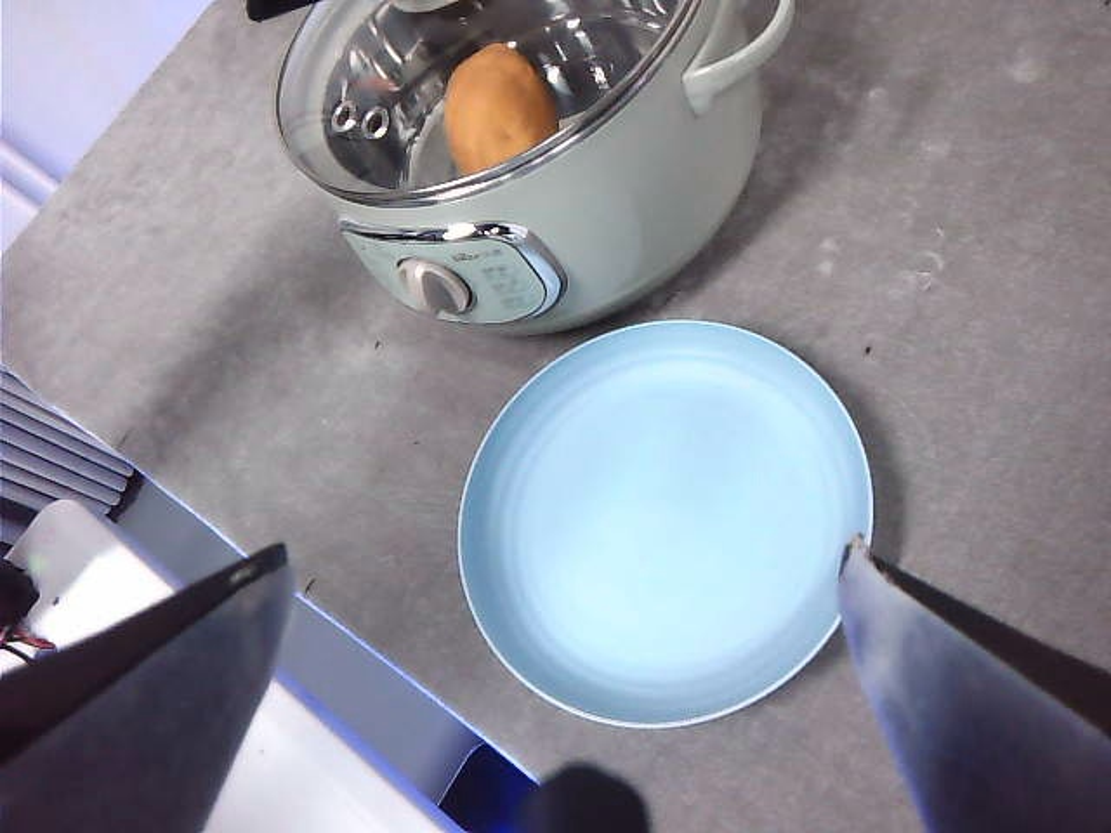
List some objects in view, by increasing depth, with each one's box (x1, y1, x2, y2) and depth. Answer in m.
light blue plate: [458, 321, 871, 727]; 0.386 m
brown egg: [444, 43, 557, 175]; 0.414 m

